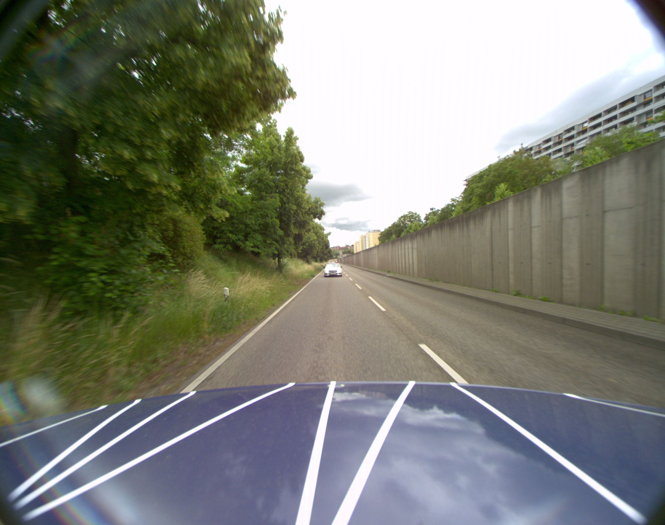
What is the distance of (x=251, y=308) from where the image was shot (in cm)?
774

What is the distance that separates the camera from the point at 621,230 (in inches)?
188

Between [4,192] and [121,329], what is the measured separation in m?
2.26

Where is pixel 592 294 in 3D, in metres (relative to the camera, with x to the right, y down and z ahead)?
(5.97, 0.68, 5.40)

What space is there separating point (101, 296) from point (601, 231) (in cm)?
1009

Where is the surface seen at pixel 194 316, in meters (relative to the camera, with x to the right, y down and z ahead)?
(-3.01, 1.11, 5.04)

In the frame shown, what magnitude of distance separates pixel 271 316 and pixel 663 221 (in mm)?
8974

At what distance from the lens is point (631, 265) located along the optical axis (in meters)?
4.65

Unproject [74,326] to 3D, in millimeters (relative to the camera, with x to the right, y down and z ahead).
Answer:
(-4279, 1008, 3855)

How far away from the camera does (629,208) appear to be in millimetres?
4648

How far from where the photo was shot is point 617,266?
193 inches

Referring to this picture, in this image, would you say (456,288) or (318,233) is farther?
(318,233)

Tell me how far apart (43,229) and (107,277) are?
1.07 m

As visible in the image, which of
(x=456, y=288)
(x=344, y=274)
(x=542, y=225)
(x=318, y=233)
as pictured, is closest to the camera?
(x=542, y=225)

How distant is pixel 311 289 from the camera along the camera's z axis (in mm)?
14588

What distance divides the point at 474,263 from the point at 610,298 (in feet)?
16.0

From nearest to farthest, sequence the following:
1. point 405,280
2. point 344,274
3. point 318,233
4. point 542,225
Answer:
point 542,225, point 405,280, point 344,274, point 318,233

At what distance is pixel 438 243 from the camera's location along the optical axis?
43.0 feet

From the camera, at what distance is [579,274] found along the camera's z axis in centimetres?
564

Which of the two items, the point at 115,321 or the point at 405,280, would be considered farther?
the point at 405,280

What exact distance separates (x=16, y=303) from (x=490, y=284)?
1211cm

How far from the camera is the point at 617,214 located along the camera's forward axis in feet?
15.8

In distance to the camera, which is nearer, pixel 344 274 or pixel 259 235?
pixel 259 235
